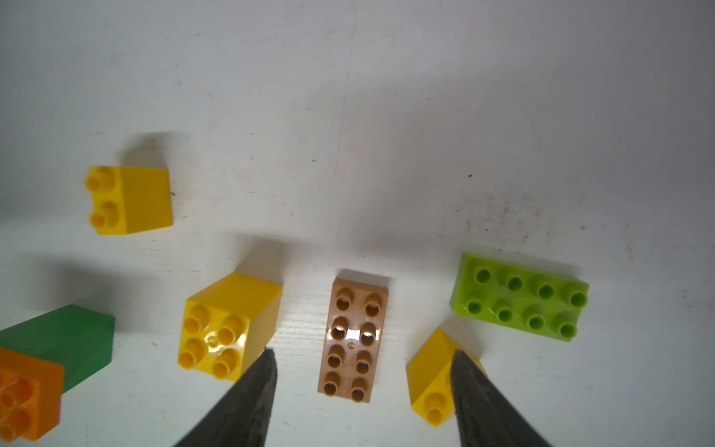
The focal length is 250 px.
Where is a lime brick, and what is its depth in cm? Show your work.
Pixel: (521, 295)
Edges: (455, 280), (581, 312)
Apparent size = √((581 − 455)² + (312 − 280)²) = 130 px
Actual size ≈ 6.7 cm
Distance from the camera = focal length × actual size / apparent size = 250 × 6.7 / 130 = 12.9 cm
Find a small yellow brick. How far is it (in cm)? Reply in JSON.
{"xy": [430, 374], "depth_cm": 13.1}
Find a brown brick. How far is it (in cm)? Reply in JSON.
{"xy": [353, 337], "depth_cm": 14.4}
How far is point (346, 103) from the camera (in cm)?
13.8
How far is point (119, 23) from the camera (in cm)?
14.1
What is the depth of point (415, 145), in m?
0.139
